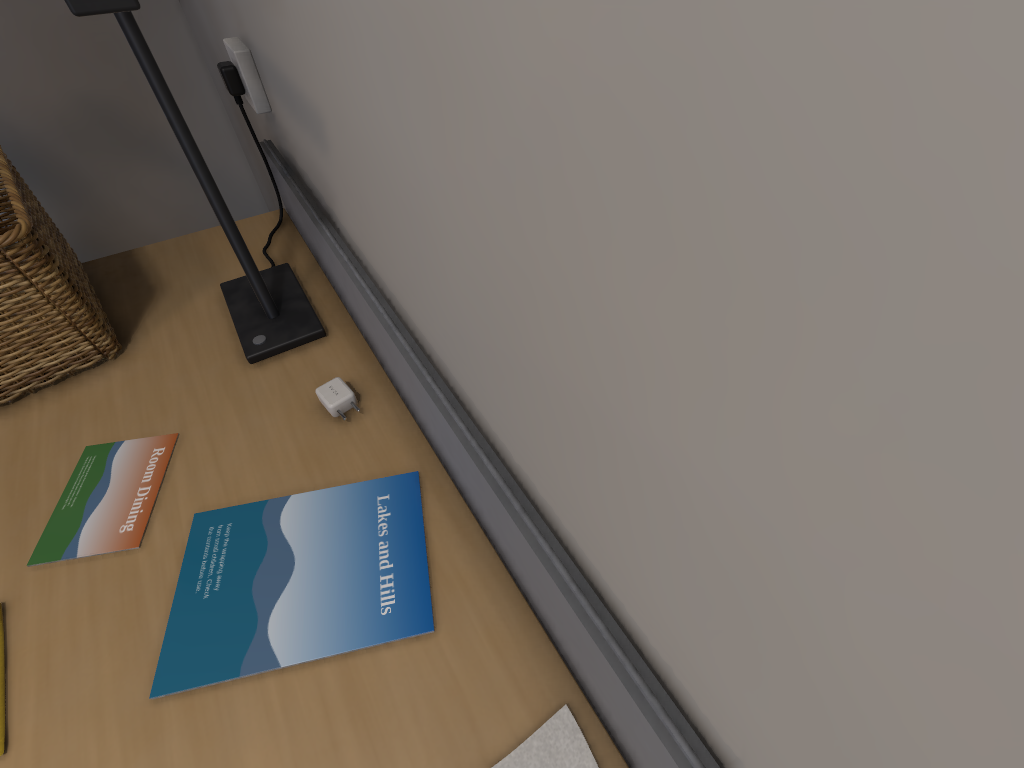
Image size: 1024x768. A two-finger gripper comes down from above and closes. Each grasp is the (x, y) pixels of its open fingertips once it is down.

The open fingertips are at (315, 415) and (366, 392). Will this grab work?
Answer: Yes

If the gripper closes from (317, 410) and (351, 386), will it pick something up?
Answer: Yes

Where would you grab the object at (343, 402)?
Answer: [[321, 417], [360, 392]]

